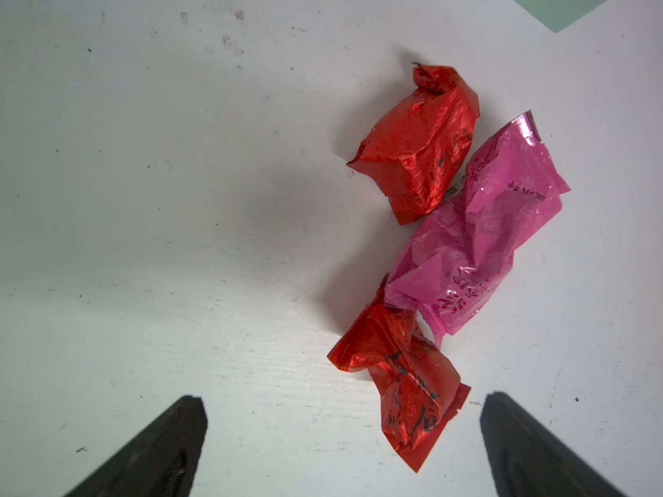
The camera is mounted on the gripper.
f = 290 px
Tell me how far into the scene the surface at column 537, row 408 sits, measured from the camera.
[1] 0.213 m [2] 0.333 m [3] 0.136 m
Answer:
[1] 0.213 m
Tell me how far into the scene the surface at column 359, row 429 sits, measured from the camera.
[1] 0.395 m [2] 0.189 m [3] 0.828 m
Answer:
[2] 0.189 m
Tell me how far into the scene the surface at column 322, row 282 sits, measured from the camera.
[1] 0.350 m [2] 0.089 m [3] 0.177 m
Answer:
[3] 0.177 m
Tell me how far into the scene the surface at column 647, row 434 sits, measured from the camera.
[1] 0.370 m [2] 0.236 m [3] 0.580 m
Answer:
[2] 0.236 m
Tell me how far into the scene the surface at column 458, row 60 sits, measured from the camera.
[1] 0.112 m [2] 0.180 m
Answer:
[2] 0.180 m
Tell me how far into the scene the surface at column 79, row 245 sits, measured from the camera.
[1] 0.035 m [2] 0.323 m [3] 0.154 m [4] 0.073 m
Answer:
[3] 0.154 m
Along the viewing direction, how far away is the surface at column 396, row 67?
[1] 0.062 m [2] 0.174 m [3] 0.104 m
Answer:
[2] 0.174 m
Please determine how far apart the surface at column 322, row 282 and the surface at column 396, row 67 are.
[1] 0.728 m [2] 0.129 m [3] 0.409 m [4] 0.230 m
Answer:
[2] 0.129 m
